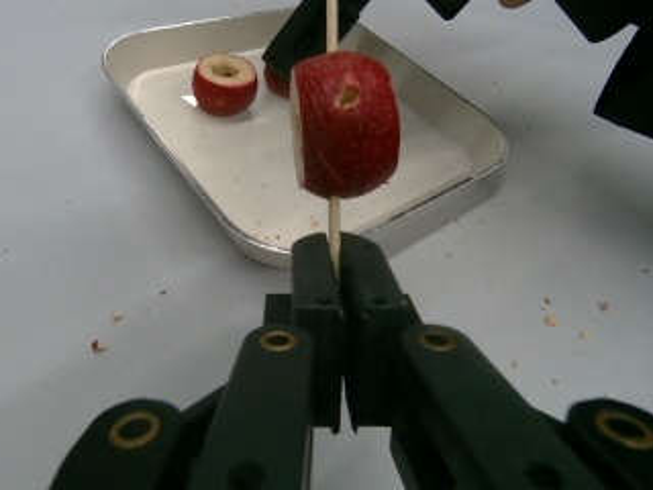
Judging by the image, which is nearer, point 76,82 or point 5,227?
point 5,227

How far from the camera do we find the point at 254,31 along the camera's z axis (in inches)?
9.55

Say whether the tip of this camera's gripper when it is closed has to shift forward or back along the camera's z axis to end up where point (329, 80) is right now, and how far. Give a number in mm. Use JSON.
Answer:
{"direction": "back", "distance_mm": 32}

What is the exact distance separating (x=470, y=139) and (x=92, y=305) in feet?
0.62

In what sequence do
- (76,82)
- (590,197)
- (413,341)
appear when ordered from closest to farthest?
(413,341) → (76,82) → (590,197)

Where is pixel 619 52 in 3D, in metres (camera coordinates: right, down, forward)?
(0.235, -0.156, 0.378)

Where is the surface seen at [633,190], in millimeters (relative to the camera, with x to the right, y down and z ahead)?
(162, -29, 249)

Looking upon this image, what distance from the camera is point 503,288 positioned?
0.18 meters

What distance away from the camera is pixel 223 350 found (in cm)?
13.5

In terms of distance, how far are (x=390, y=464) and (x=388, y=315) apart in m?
0.07

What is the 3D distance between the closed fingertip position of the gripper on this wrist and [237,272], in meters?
0.05

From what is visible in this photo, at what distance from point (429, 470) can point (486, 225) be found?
0.16 meters

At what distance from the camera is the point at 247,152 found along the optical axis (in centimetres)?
19.1

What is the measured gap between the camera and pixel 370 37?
0.25m

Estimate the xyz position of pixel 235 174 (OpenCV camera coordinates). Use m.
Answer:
(-0.038, -0.029, 0.180)

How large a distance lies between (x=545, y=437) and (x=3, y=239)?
0.528ft

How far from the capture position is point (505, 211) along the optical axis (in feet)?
0.70

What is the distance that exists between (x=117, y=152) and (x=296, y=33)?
3.62 inches

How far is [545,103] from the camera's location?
0.961 ft

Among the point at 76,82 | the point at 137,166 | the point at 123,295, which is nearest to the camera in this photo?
the point at 123,295

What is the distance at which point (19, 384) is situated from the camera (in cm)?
11.3

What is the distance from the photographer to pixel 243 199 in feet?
0.57

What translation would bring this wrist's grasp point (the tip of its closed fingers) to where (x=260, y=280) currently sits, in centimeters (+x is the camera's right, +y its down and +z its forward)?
(-2.2, 0.5, 4.0)

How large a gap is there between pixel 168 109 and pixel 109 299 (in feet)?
0.33

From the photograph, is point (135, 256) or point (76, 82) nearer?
point (135, 256)

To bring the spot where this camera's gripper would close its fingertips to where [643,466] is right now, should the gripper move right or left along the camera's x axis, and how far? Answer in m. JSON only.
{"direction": "right", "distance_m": 0.035}

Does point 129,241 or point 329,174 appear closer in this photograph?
point 329,174
